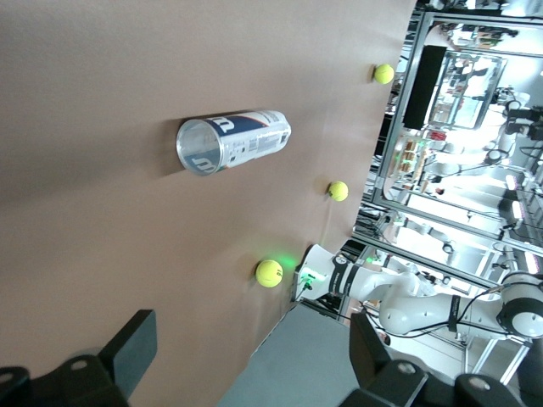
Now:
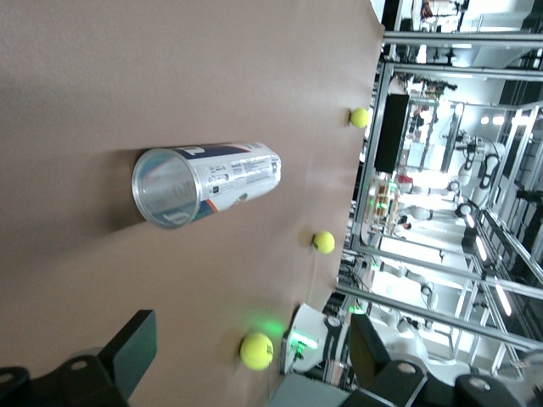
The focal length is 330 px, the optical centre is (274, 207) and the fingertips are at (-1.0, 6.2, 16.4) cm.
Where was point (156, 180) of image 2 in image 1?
[193, 141]
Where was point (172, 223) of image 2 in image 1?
[204, 172]
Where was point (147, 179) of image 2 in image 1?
[186, 140]
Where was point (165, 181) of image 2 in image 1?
[199, 142]
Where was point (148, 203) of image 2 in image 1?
[187, 157]
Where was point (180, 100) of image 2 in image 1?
[211, 76]
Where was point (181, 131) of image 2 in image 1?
[212, 100]
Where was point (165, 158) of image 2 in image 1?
[199, 126]
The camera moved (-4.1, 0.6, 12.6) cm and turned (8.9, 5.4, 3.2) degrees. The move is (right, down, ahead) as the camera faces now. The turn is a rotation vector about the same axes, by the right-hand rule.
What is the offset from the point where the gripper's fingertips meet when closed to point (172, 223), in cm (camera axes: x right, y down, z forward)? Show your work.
Match in image 1: (204, 172)
Lens distortion: small
With the camera's turn undone = (204, 172) rotated by (-8.9, -5.4, -3.2) degrees = (171, 228)
Shift in y = 228 − 223 = 5 px, too small to triangulate
Depth by eye ≈ 31.7 cm
Right of the camera = (x − centre x) × depth / focal length = (172 − 274) × 31.7 / 330 = -9.8 cm
Down from the camera = (y − centre y) × depth / focal length = (223 − 207) × 31.7 / 330 = 1.5 cm
Offset = (right, down, depth) − fingertips = (-9.8, 1.5, 31.7) − (-1.0, 6.2, 16.4) = (-8.8, -4.7, 15.3) cm
Would closing now pinch that exact spot? no
